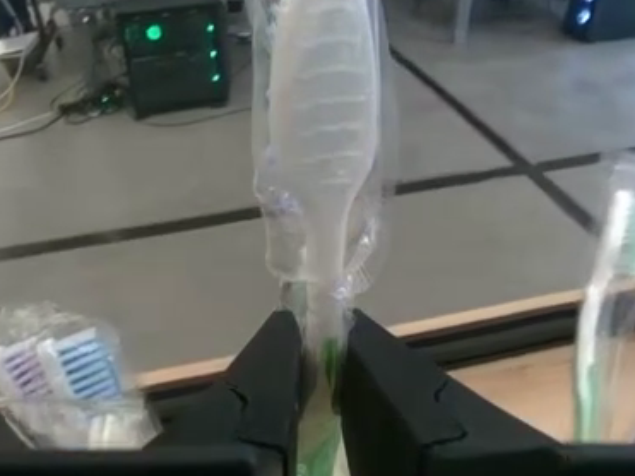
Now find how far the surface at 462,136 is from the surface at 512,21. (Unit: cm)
I'd say 173.0 cm.
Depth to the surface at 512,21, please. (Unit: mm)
It's 3824 mm away.
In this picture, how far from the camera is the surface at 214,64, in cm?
About 280.1 cm from the camera.
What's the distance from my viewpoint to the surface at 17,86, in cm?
Looks like 312.3 cm.
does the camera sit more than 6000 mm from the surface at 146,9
no
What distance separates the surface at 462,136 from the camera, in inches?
I'd say 101.0 in.
